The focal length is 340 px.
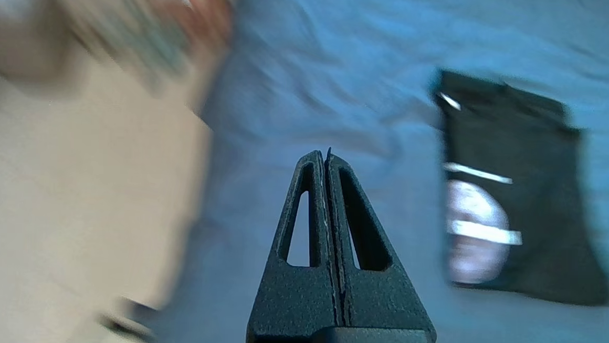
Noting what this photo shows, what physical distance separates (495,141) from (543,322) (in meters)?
0.252

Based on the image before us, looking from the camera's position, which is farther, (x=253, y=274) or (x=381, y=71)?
(x=381, y=71)

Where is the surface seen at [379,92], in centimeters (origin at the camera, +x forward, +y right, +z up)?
(52.0, 11.3, 11.8)

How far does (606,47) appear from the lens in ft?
2.198

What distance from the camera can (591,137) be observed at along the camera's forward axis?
1.874ft

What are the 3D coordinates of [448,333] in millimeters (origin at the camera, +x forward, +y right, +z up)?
(405, 170, -192)

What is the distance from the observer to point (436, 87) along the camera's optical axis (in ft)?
1.814

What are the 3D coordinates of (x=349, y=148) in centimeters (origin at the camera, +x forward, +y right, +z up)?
(46.9, 6.2, 3.2)

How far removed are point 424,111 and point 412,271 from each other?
9.60 inches

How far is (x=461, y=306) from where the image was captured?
0.420 meters

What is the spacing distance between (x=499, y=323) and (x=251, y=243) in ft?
1.053

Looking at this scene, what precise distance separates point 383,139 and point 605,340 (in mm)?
377

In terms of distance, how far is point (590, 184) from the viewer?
0.529m

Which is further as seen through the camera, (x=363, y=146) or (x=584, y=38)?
(x=584, y=38)

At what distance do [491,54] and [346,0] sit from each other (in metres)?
0.273

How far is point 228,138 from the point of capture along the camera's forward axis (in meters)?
0.465

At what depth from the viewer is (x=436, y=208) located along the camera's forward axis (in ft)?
1.508

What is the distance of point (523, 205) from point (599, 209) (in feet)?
0.415

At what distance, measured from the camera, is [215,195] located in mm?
433

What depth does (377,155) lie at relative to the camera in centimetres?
47.2

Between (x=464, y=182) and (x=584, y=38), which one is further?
(x=584, y=38)
